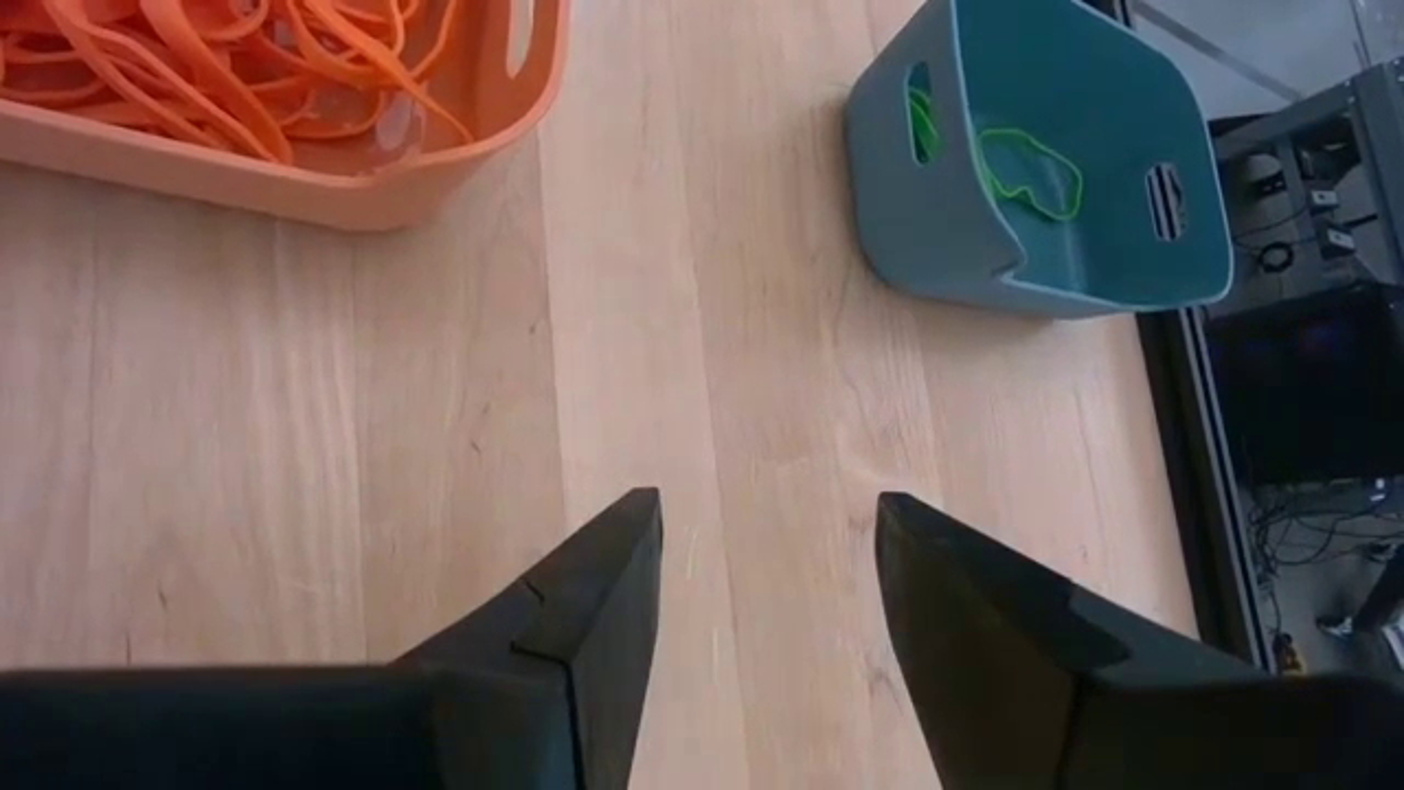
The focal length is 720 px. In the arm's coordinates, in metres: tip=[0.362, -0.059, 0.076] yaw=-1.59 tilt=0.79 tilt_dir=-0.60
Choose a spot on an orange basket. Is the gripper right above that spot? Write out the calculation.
Orange basket: pixel (363, 185)
Spot straight below the gripper: (584, 552)
Error right in the picture ≈ -0.063 m
Error up in the picture ≈ 0.060 m
Picture right, in the arm's axes = (cos(yaw), sin(yaw)) = (cos(-1.59), sin(-1.59)) = (-0.019, -1.000)
Picture up, in the arm's axes = (-sin(yaw), cos(yaw)) = (1.000, -0.019)
Move = error right × picture right + error up × picture up = -0.063 × (-0.019, -1.000) + 0.060 × (1.000, -0.019) = (0.061, 0.062) m
Target = tip + move = (0.362, -0.059) + (0.061, 0.062) = (0.423, 0.003) m
Length of the move = √(0.061² + 0.062²) = 0.087 m
Lined up (within 0.02 m)? 0.087 ≥ 0.02, so no
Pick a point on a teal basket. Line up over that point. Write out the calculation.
Teal basket: pixel (1040, 200)
Spot straight below the gripper: (584, 552)
Error right in the picture ≈ 0.200 m
Error up in the picture ≈ 0.159 m
Picture right, in the arm's axes = (cos(yaw), sin(yaw)) = (cos(-1.59), sin(-1.59)) = (-0.019, -1.000)
Picture up, in the arm's axes = (-sin(yaw), cos(yaw)) = (1.000, -0.019)
Move = error right × picture right + error up × picture up = 0.200 × (-0.019, -1.000) + 0.159 × (1.000, -0.019) = (0.155, -0.203) m
Target = tip + move = (0.362, -0.059) + (0.155, -0.203) = (0.517, -0.262) m
Length of the move = √(0.155² + (-0.203)²) = 0.255 m
Lined up already (within 0.02 m)? 0.255 ≥ 0.02, so no
